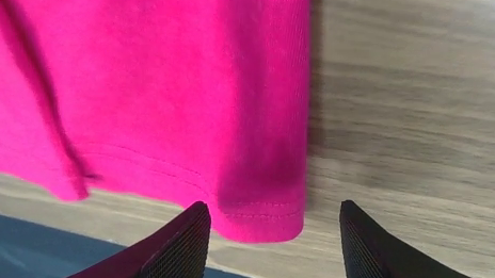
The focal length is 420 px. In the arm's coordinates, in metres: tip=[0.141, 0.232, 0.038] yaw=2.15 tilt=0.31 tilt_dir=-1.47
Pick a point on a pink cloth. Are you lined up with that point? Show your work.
Pink cloth: pixel (128, 36)
Spot straight below the gripper: (283, 187)
Offset right in the picture ≈ -0.051 m
Offset up in the picture ≈ 0.054 m
Picture right, in the arm's axes = (cos(yaw), sin(yaw)) = (cos(2.15), sin(2.15)) = (-0.547, 0.837)
Picture up, in the arm's axes = (-sin(yaw), cos(yaw)) = (-0.837, -0.547)
Move = offset right × picture right + offset up × picture up = -0.051 × (-0.547, 0.837) + 0.054 × (-0.837, -0.547) = (-0.017, -0.072) m
New position = tip + move = (0.141, 0.232) + (-0.017, -0.072) = (0.124, 0.160) m
Distance to move = √((-0.017)² + (-0.072)²) = 0.074 m
Lined up (within 0.02 m)? 0.074 ≥ 0.02, so no
